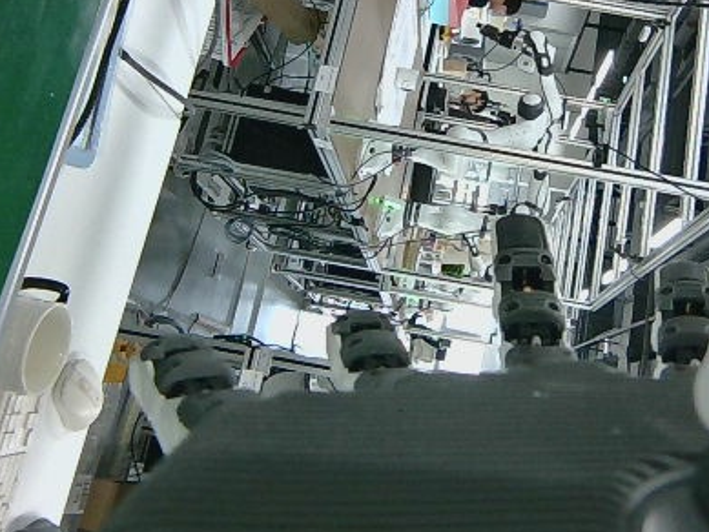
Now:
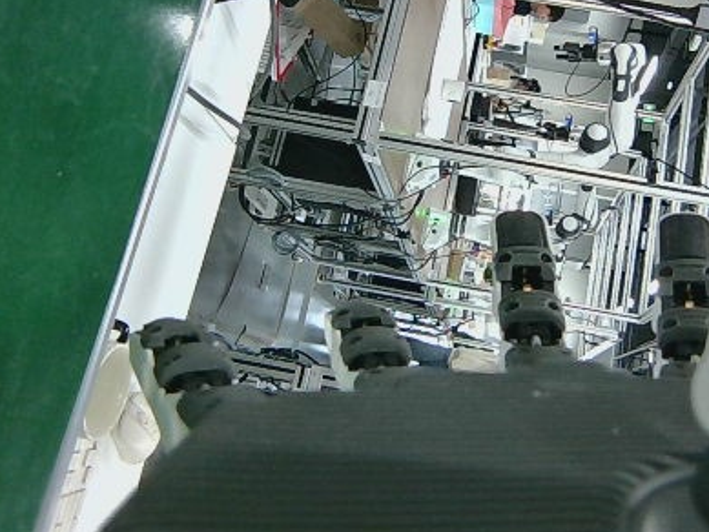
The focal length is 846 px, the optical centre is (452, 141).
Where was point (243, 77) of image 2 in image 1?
[188, 53]
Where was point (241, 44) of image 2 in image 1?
[186, 20]
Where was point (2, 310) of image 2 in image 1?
out of view
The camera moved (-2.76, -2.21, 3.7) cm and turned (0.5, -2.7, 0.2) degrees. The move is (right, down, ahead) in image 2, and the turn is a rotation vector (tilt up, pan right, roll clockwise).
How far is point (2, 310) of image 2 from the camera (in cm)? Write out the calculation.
In image 1: out of view, so can't triangulate
Depth ≈ 23.7 cm
